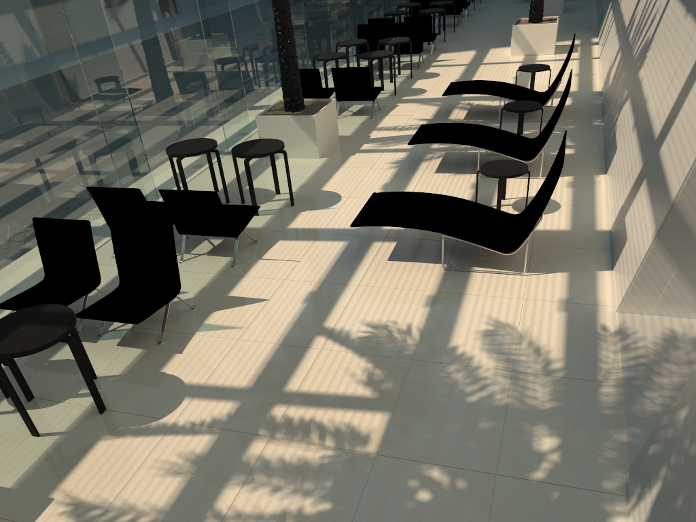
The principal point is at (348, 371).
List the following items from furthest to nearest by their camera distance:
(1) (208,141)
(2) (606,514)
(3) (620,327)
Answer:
(1) (208,141), (3) (620,327), (2) (606,514)

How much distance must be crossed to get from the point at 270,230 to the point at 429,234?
6.44 ft

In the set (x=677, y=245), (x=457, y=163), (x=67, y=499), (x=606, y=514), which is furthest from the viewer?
(x=457, y=163)

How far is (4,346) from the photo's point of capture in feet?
14.0

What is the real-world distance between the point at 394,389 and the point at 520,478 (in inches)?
49.4

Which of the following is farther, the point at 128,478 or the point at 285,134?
the point at 285,134

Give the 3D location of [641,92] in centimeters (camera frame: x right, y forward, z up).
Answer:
(355, 716, 338)

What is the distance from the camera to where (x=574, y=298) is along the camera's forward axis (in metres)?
5.55

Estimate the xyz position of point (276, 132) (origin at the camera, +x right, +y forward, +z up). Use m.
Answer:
(-1.13, 9.32, 3.76)

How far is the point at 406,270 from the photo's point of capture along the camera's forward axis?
625 cm

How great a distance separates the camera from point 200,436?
14.7 feet

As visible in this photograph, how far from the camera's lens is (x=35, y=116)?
246 inches

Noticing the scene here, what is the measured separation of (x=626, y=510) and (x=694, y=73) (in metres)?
3.92

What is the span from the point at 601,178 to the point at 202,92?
5.97 metres

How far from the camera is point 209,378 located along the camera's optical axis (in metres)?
5.05

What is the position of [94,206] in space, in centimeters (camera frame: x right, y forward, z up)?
(-309, 721, 201)

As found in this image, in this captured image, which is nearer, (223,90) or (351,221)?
(351,221)

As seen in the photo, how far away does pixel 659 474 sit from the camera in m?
3.32

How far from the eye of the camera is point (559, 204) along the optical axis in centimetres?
722

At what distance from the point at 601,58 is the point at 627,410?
1137cm

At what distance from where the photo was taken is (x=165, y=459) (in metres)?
4.32

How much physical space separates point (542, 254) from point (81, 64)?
559cm

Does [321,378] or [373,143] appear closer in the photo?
[321,378]
